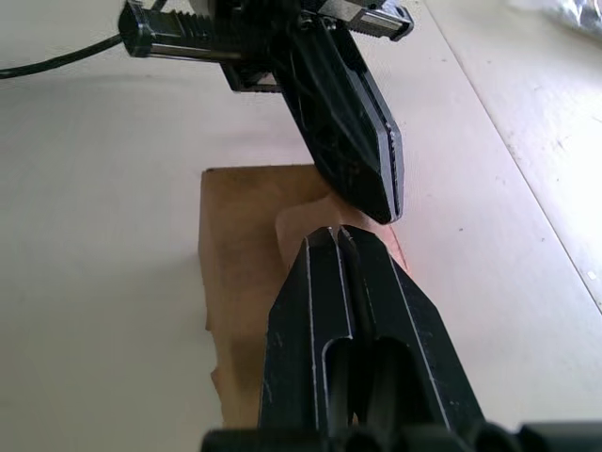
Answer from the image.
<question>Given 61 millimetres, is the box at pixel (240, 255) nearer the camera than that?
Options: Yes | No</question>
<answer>No</answer>
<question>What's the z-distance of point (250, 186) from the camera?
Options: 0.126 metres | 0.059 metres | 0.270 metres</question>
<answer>0.126 metres</answer>
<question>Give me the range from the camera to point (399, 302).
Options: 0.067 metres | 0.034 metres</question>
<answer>0.067 metres</answer>
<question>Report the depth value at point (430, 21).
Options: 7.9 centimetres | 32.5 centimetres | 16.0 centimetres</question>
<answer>32.5 centimetres</answer>
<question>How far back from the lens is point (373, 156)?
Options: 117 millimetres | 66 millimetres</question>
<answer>117 millimetres</answer>
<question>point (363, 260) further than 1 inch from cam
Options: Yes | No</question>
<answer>Yes</answer>
